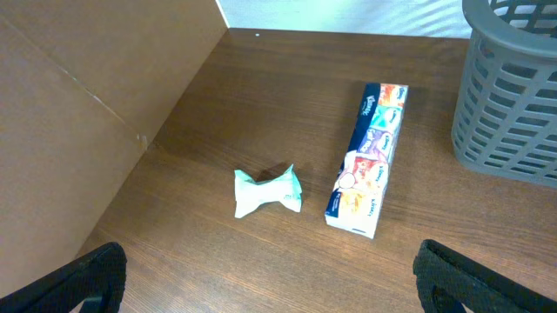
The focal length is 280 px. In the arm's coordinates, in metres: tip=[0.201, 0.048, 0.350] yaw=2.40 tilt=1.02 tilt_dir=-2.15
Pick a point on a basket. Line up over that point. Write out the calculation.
Basket: at (503, 134)
Going straight down, the gripper lands at: (342, 310)
Offset right in the image ≈ 0.211 m
Offset up in the image ≈ 0.171 m
Image right, in the arm's axes = (cos(yaw), sin(yaw)) = (cos(2.40), sin(2.40)) = (-0.737, 0.675)
Image up, in the arm's axes = (-sin(yaw), cos(yaw)) = (-0.675, -0.737)
Move = offset right × image right + offset up × image up = 0.211 × (-0.737, 0.675) + 0.171 × (-0.675, -0.737) = (-0.271, 0.016) m
Goal = tip + move = (0.201, 0.048) + (-0.271, 0.016) = (-0.070, 0.064) m
Distance to move = √((-0.271)² + 0.016²) = 0.271 m
Lined up already (within 0.02 m)? 0.271 ≥ 0.02, so no
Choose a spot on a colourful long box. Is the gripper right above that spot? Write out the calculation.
Colourful long box: at (352, 211)
Going straight down, the gripper lands at: (342, 310)
Offset right in the image ≈ 0.031 m
Offset up in the image ≈ 0.123 m
Image right, in the arm's axes = (cos(yaw), sin(yaw)) = (cos(2.40), sin(2.40)) = (-0.737, 0.675)
Image up, in the arm's axes = (-sin(yaw), cos(yaw)) = (-0.675, -0.737)
Move = offset right × image right + offset up × image up = 0.031 × (-0.737, 0.675) + 0.123 × (-0.675, -0.737) = (-0.106, -0.070) m
Goal = tip + move = (0.201, 0.048) + (-0.106, -0.070) = (0.095, -0.022) m
Distance to move = √((-0.106)² + (-0.070)²) = 0.127 m
Lined up (within 0.02 m)? 0.127 ≥ 0.02, so no
